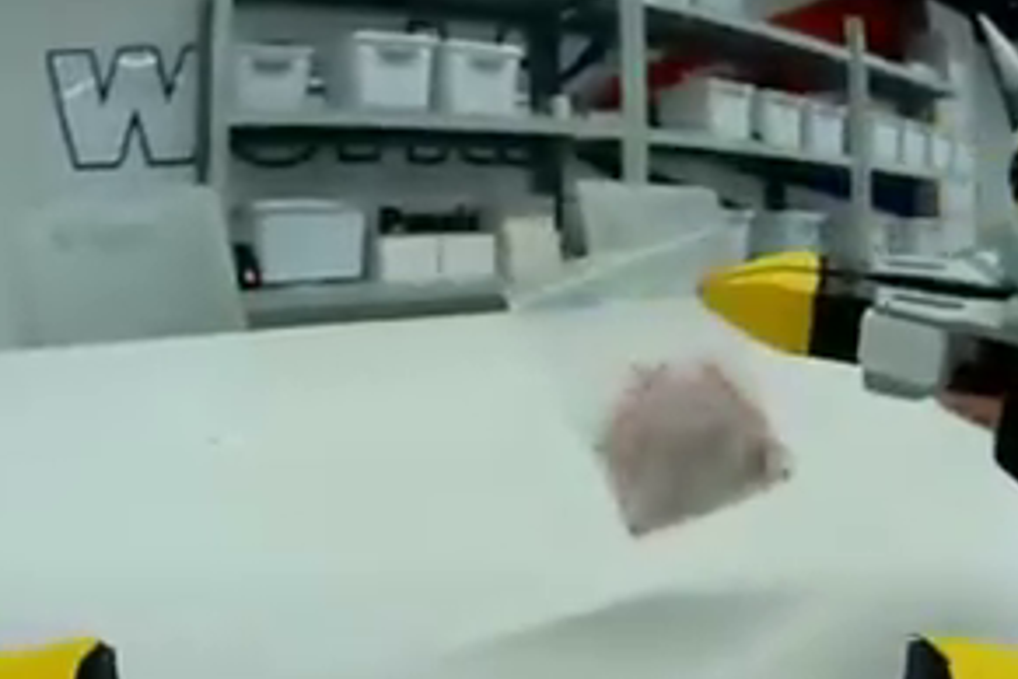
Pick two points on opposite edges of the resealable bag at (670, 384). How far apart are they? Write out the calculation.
Physical span ≈ 10.6 cm
Edges: (623, 254), (715, 507)
Span in pixels = √((715 − 623)² + (507 − 254)²) = 269 px
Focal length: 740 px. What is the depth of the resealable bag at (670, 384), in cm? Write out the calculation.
Distance from the camera = focal length × physical span ÷ span in pixels = 740 × 10.6 ÷ 269 = 29.2 cm
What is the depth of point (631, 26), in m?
2.644
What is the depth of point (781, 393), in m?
0.700
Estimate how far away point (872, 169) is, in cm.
381.8
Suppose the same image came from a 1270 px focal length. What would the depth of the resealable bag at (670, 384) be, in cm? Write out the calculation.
Distance from the camera = focal length × physical span ÷ span in pixels = 1270 × 10.6 ÷ 269 = 50.0 cm
